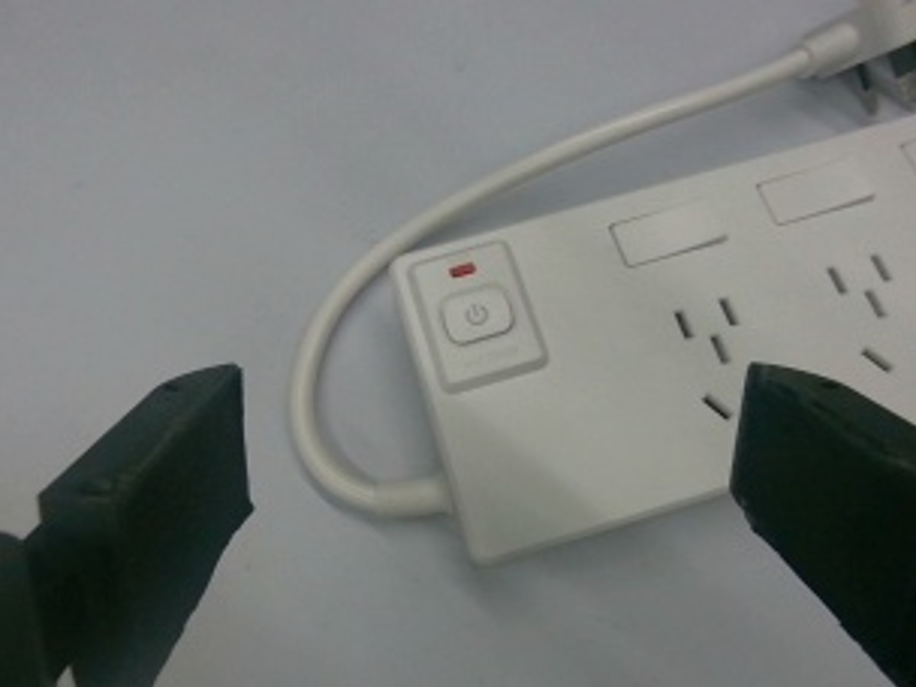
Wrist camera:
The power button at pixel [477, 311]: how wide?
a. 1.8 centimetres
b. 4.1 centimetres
a.
